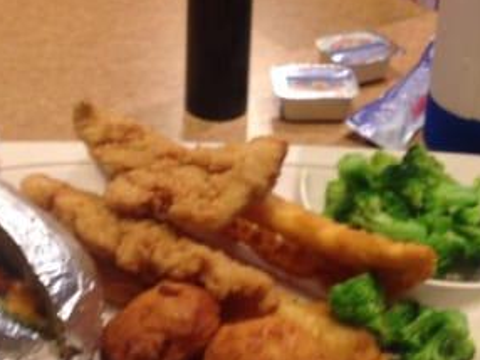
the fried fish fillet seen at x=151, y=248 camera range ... 62.9 cm
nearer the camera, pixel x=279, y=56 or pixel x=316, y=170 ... pixel x=316, y=170
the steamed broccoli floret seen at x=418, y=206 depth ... 67.4 cm
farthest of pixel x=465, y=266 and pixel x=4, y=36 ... pixel x=4, y=36
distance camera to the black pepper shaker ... 75.7 cm
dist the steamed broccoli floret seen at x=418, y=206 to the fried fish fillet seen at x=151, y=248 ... 13.1 cm
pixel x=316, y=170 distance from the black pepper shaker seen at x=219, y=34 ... 9.6 cm
